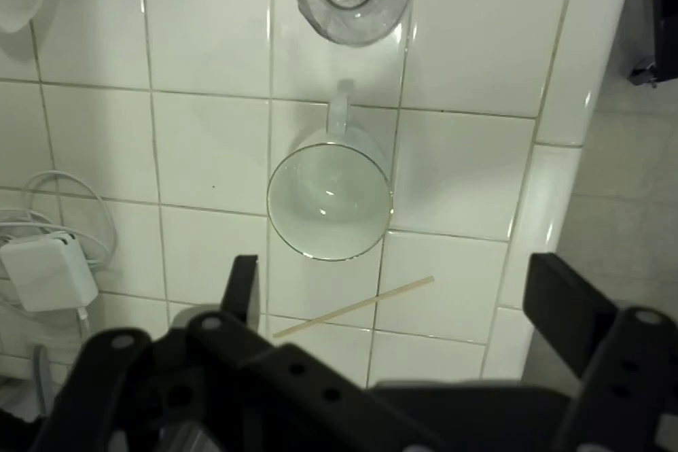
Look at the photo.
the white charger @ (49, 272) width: 8.1 cm
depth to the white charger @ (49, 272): 50.5 cm
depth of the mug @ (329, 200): 38.4 cm
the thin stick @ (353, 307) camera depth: 49.4 cm
